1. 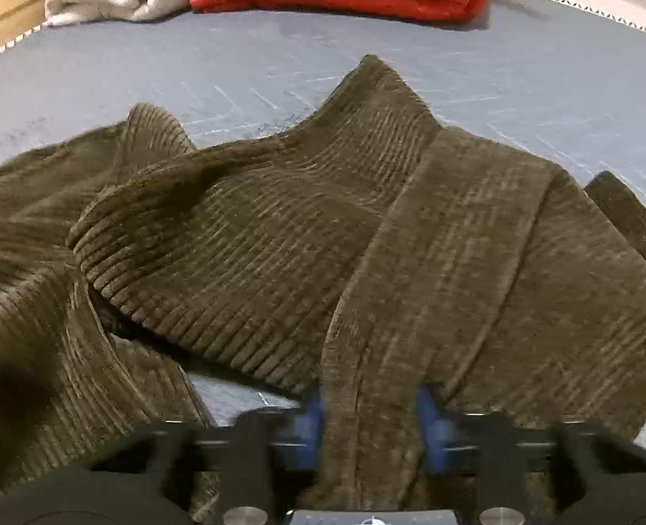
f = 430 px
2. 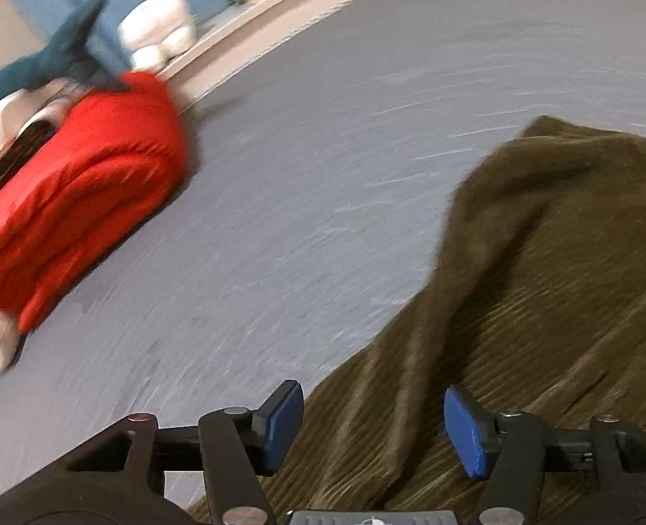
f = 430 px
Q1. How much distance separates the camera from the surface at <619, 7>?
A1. 0.468 metres.

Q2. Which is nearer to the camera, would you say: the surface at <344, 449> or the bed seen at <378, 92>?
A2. The surface at <344, 449>.

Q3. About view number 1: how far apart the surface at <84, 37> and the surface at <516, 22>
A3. 0.992 metres.

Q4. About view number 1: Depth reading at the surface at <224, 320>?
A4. 0.217 metres.

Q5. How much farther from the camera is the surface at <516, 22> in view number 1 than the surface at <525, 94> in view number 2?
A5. 0.291 metres.

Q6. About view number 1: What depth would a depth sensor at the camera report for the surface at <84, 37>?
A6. 0.842 metres.

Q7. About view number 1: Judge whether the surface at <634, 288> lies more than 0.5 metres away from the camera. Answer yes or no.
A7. No.

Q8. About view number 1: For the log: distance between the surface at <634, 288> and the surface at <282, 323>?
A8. 0.195 metres.

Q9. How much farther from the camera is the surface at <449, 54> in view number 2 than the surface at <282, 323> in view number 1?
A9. 0.402 metres.

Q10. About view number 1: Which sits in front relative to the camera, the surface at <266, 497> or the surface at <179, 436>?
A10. The surface at <266, 497>.

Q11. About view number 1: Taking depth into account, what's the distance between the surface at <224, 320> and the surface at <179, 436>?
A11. 0.136 metres.

